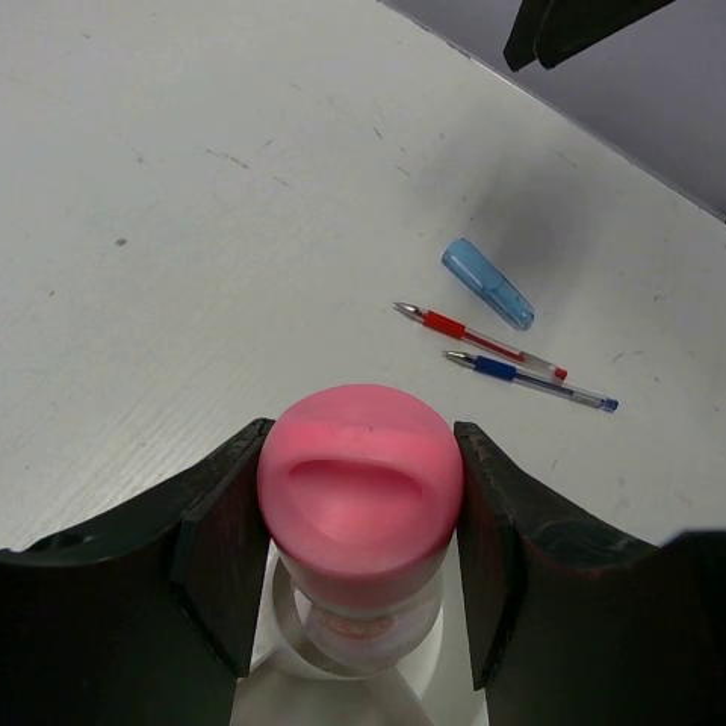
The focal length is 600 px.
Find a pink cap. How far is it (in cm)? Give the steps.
Pixel: (359, 475)
Edge pixels: (359, 384), (359, 608)
Span in the image = 608 - 384 = 224 px
Physical span ≈ 4.7 cm
Depth = focal length × physical span / span in the image = 600 × 4.7 / 224 = 12.6 cm
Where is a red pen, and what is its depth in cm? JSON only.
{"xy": [430, 318], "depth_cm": 42.6}
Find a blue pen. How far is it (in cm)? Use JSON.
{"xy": [490, 366], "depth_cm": 42.2}
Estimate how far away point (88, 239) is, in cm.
38.4
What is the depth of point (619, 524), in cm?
40.2
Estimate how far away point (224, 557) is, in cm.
9.9
